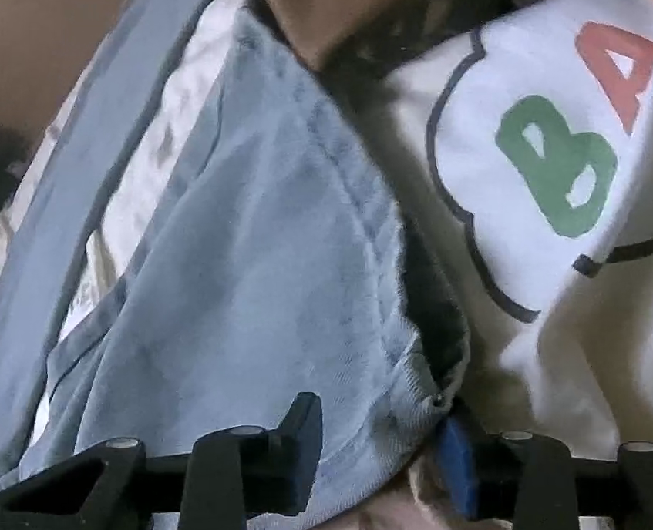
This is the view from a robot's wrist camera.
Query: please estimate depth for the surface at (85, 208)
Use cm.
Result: 45.1cm
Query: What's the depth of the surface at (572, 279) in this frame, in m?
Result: 0.129m
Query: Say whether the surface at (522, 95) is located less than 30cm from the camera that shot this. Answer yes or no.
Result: yes
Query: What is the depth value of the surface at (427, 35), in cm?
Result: 18.6cm
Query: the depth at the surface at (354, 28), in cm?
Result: 18.5cm
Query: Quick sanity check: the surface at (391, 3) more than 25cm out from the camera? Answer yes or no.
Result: no
